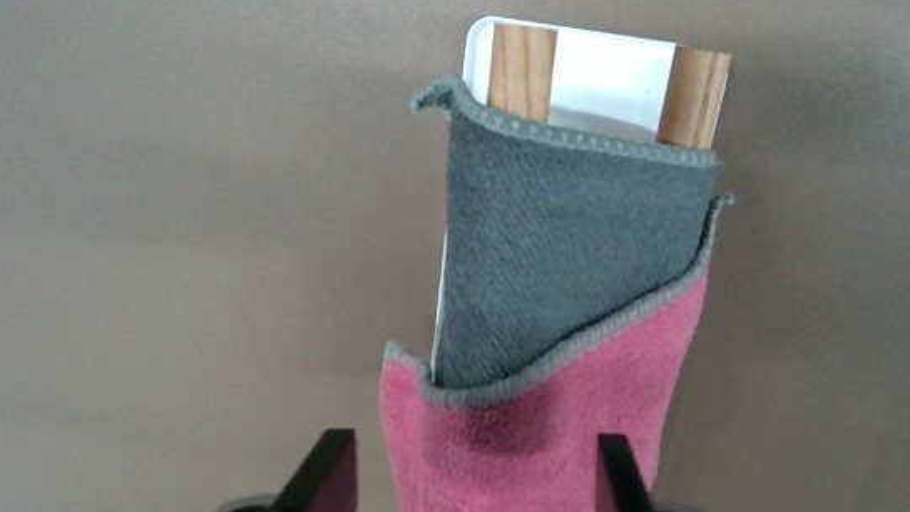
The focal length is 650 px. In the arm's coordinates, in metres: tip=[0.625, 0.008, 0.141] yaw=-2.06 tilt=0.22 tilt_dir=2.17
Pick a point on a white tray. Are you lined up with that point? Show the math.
White tray: pixel (603, 82)
Going straight down, the gripper lands at: (480, 464)
Gap right in the picture ≈ 0.034 m
Gap up in the picture ≈ 0.094 m
Picture right, in the arm's axes = (cos(yaw), sin(yaw)) = (cos(-2.06), sin(-2.06)) = (-0.470, -0.883)
Picture up, in the arm's axes = (-sin(yaw), cos(yaw)) = (0.883, -0.470)
Move = gap right × picture right + gap up × picture up = 0.034 × (-0.470, -0.883) + 0.094 × (0.883, -0.470) = (0.067, -0.074) m
New position = tip + move = (0.625, 0.008) + (0.067, -0.074) = (0.692, -0.066) m
Length of the move = √(0.067² + (-0.074)²) = 0.100 m
Lined up (within 0.02 m)? 0.100 ≥ 0.02, so no
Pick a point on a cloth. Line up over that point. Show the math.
Cloth: pixel (544, 387)
Going straight down, the gripper lands at: (480, 464)
Gap right in the picture ≈ 0.017 m
Gap up in the picture ≈ 0.021 m
Picture right, in the arm's axes = (cos(yaw), sin(yaw)) = (cos(-2.06), sin(-2.06)) = (-0.470, -0.883)
Picture up, in the arm's axes = (-sin(yaw), cos(yaw)) = (0.883, -0.470)
Move = gap right × picture right + gap up × picture up = 0.017 × (-0.470, -0.883) + 0.021 × (0.883, -0.470) = (0.011, -0.025) m
New position = tip + move = (0.625, 0.008) + (0.011, -0.025) = (0.636, -0.017) m
Length of the move = √(0.011² + (-0.025)²) = 0.027 m
Lined up to begin with (within 0.02 m)? 0.027 ≥ 0.02, so no
